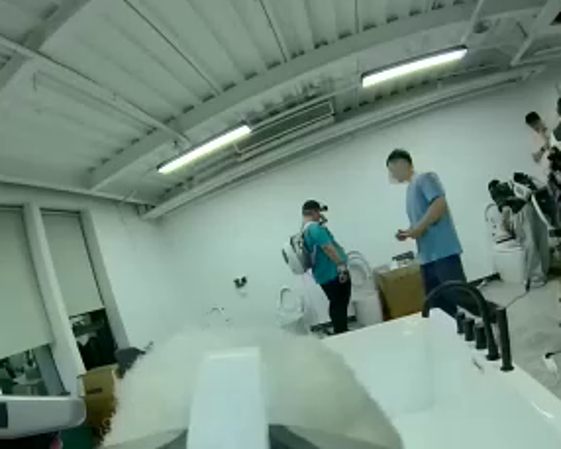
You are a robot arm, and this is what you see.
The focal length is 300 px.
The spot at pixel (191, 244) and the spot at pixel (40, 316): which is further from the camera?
spot at pixel (191, 244)

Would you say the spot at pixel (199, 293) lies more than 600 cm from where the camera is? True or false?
false

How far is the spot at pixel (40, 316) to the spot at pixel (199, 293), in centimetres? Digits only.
236

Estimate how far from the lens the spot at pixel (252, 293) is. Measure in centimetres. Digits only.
413

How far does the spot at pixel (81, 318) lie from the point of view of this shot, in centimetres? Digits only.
266

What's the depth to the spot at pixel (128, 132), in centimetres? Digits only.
273

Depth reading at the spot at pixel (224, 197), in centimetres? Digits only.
434

